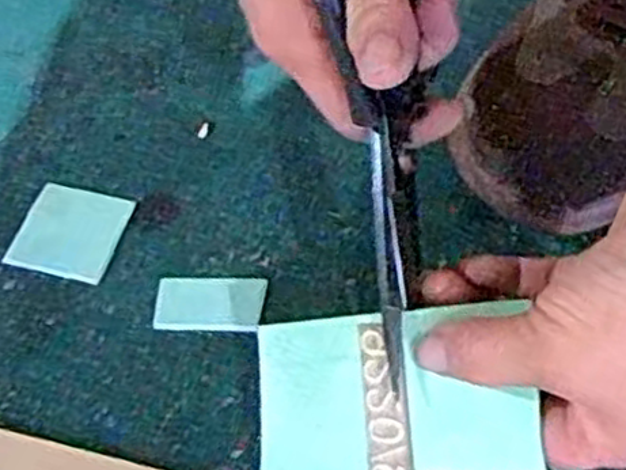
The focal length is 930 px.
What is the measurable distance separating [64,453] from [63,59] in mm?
216

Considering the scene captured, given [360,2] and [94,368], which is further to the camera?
[94,368]

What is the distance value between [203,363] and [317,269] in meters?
0.059

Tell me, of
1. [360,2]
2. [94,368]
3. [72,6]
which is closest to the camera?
[360,2]

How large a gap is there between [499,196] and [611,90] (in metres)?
0.064

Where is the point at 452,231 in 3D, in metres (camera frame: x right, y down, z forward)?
(0.057, -0.001, 0.372)

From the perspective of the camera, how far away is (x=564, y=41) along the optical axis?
1.272 feet

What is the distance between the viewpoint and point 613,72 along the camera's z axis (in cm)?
37.1

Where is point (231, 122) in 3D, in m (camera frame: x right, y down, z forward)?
(-0.039, -0.054, 0.449)

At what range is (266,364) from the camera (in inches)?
13.14

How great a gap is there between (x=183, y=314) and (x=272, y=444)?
82 millimetres

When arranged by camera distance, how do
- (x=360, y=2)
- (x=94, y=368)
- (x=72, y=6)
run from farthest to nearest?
(x=72, y=6) > (x=94, y=368) > (x=360, y=2)

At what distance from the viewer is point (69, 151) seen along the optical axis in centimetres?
45.3

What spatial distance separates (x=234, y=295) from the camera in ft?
1.291

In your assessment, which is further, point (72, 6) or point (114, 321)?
point (72, 6)

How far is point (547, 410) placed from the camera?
288mm

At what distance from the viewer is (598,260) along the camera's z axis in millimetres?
240

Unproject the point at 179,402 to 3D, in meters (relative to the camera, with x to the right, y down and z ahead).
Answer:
(-0.051, 0.064, 0.374)

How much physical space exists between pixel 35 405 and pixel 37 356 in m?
0.021

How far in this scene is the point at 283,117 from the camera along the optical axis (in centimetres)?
44.5

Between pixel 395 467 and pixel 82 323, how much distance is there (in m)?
0.157

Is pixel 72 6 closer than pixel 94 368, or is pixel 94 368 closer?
pixel 94 368

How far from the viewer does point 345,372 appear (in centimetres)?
31.7
